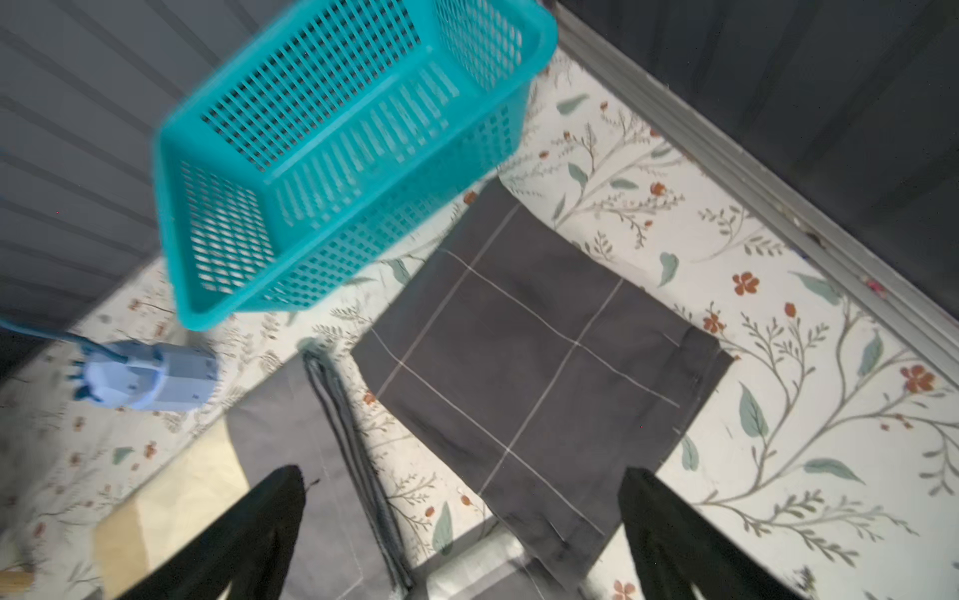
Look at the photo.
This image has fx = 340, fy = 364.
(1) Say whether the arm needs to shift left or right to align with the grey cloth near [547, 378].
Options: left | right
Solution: right
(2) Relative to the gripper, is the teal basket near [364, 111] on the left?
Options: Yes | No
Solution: Yes
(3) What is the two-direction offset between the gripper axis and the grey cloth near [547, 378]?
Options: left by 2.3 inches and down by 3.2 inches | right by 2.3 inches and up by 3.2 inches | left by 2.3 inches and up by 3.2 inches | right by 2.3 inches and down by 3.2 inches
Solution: right by 2.3 inches and down by 3.2 inches
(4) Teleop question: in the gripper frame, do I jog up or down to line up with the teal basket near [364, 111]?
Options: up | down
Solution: up
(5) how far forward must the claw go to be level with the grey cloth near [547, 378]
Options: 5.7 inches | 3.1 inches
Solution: 5.7 inches
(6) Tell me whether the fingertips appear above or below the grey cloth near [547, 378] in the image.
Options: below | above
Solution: below
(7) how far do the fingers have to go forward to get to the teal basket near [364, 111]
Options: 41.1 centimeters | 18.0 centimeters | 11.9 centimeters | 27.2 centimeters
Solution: 41.1 centimeters
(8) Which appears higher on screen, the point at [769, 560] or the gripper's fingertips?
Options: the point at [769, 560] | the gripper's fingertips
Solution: the gripper's fingertips
